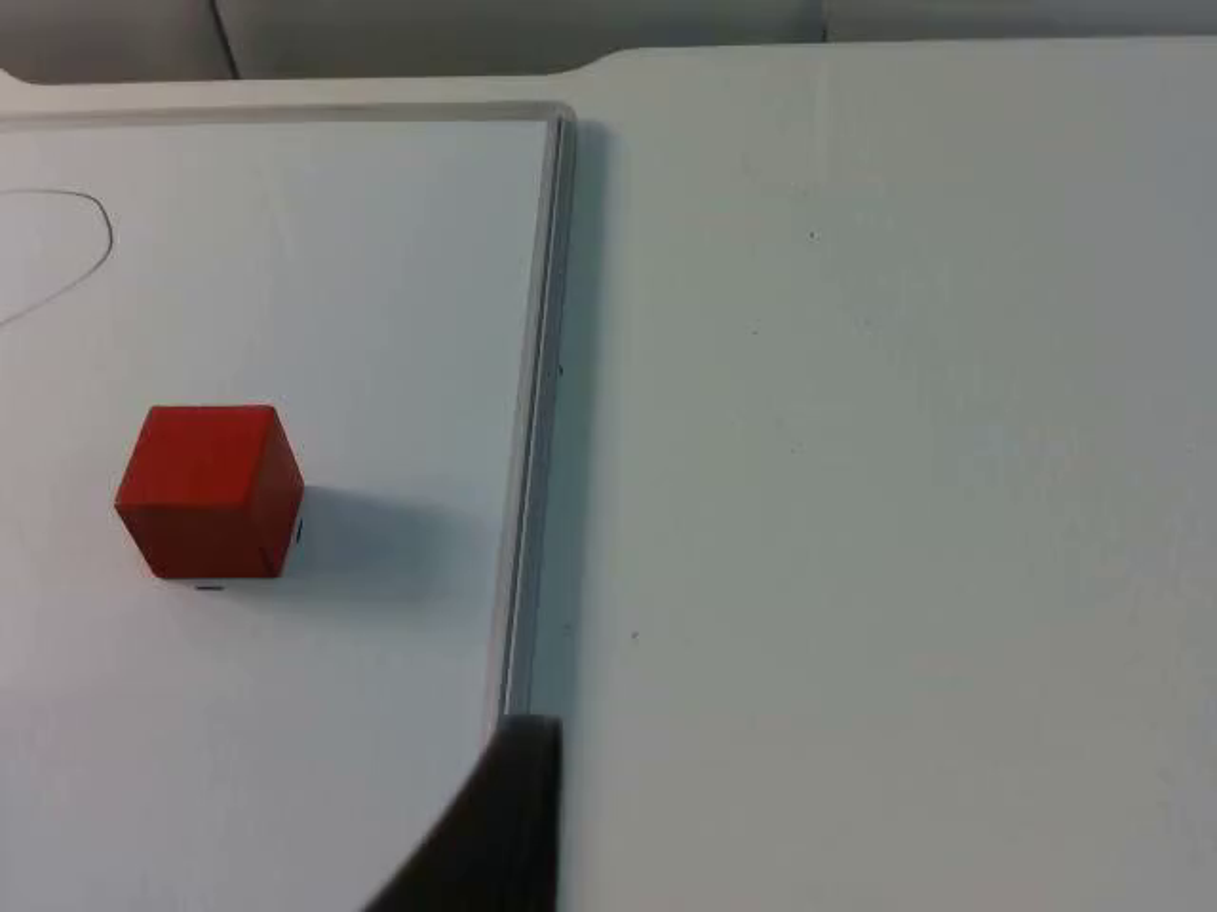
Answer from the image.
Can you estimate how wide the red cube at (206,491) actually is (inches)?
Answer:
2.9 in
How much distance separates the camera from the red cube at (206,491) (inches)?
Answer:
16.7 in
